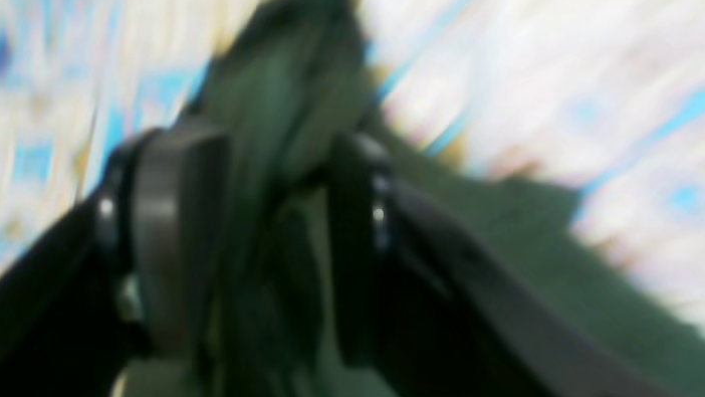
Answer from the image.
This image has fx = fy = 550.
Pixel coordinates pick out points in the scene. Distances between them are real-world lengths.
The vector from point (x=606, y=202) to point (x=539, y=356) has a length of 151 millimetres.
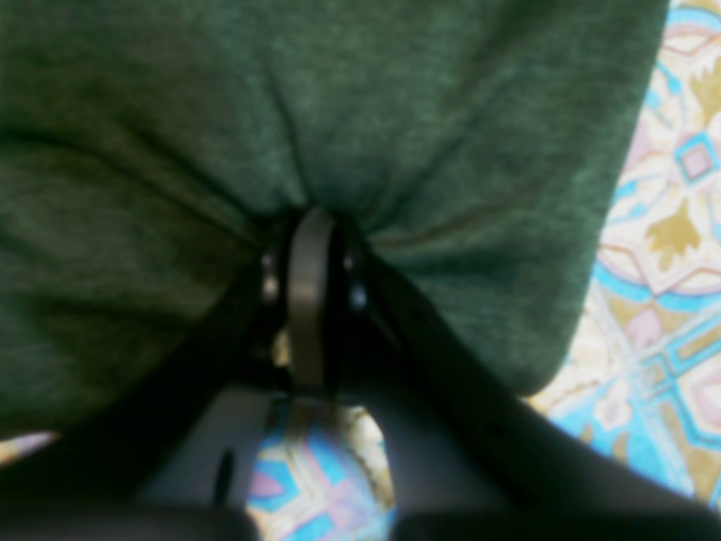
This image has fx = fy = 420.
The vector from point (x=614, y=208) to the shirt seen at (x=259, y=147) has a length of 112 millimetres.
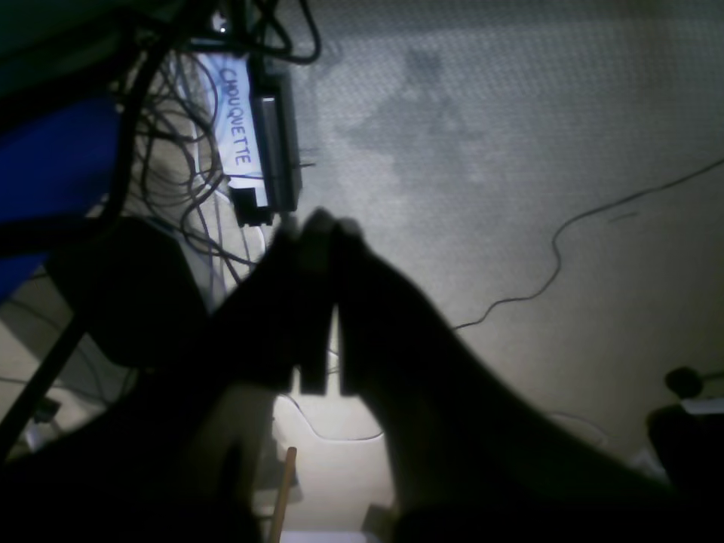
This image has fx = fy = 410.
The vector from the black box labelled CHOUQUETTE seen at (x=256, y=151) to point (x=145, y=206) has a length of 228 millimetres.
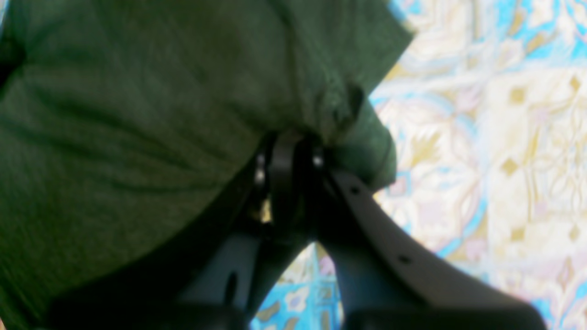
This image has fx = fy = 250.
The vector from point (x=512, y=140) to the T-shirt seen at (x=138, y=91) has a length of 185 millimetres.
